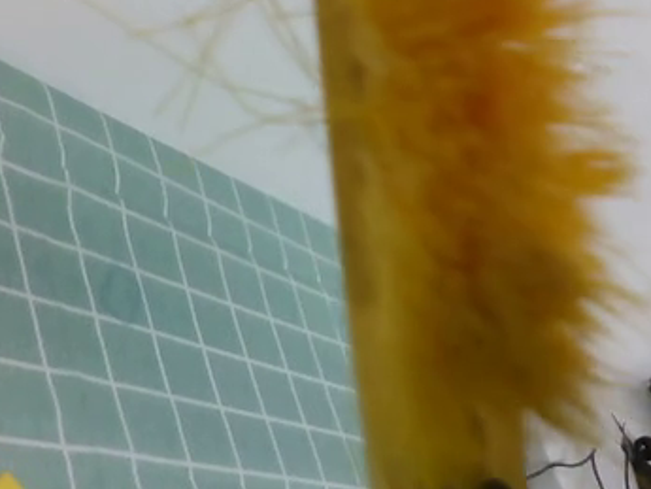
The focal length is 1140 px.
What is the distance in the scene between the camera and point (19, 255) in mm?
580

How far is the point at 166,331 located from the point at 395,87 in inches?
21.22

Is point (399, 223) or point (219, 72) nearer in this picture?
point (399, 223)

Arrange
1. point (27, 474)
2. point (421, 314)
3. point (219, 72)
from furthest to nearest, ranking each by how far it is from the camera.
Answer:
1. point (219, 72)
2. point (27, 474)
3. point (421, 314)

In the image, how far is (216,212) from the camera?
0.79 metres

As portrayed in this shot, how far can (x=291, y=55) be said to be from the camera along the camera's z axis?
2.336 feet

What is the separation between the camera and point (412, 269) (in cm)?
13.3

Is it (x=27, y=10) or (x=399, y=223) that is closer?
(x=399, y=223)

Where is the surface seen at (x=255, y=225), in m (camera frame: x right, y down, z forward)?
(-0.051, -0.014, 0.837)

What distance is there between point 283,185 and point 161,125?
0.14 meters

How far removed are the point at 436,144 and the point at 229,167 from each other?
65.9 centimetres

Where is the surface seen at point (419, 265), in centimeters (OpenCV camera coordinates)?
(1.1, 0.2, 13.2)

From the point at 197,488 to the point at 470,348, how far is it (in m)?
0.50

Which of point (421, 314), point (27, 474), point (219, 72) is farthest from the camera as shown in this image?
point (219, 72)

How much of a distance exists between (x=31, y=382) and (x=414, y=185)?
0.44 meters

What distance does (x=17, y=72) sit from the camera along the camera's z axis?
667mm

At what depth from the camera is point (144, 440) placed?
1.927 ft

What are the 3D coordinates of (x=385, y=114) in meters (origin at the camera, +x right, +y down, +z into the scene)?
(0.007, -0.015, 0.135)

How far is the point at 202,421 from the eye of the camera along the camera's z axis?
25.29 inches

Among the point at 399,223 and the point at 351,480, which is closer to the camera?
the point at 399,223

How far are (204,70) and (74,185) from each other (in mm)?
108

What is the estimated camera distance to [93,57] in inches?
25.73

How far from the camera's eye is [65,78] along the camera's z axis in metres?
0.66
